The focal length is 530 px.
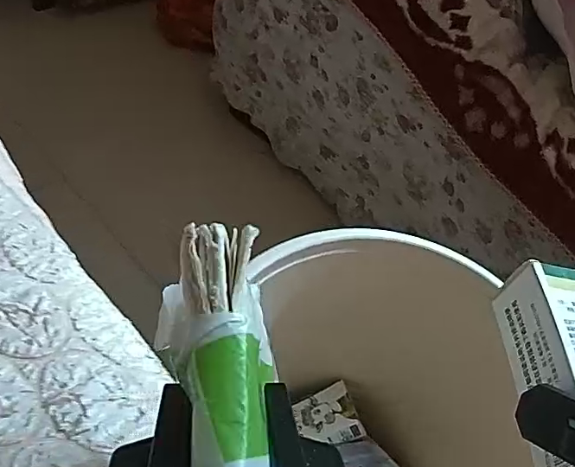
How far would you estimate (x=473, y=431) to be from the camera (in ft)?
1.294

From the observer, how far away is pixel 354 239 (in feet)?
1.151

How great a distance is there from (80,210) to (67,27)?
0.641m

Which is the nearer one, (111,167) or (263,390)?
(263,390)

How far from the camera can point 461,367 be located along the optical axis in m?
0.396

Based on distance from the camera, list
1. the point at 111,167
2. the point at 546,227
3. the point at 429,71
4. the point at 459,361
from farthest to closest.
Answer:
the point at 111,167 > the point at 429,71 > the point at 546,227 > the point at 459,361

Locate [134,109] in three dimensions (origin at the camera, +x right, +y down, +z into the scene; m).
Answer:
(-0.294, -0.246, 0.989)

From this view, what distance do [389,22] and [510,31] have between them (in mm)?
146

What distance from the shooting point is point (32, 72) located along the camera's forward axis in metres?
1.025

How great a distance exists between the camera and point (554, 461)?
0.160 metres

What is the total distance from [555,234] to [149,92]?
2.679 feet

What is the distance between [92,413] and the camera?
0.515 feet

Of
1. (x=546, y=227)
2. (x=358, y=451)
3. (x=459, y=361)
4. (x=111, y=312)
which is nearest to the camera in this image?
(x=111, y=312)

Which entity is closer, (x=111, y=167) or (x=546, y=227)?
(x=546, y=227)

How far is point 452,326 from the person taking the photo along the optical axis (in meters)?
0.387

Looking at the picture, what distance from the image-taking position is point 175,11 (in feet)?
3.736

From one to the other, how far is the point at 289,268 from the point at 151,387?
0.172 metres

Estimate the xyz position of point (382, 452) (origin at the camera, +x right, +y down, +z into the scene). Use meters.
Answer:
(0.094, 0.202, 0.463)

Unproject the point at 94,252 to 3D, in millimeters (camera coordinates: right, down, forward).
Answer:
(-287, 28, 755)

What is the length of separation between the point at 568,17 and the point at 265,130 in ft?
1.891

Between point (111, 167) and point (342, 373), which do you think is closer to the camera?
point (342, 373)

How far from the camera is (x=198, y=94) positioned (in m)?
1.049

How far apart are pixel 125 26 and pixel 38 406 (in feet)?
4.053
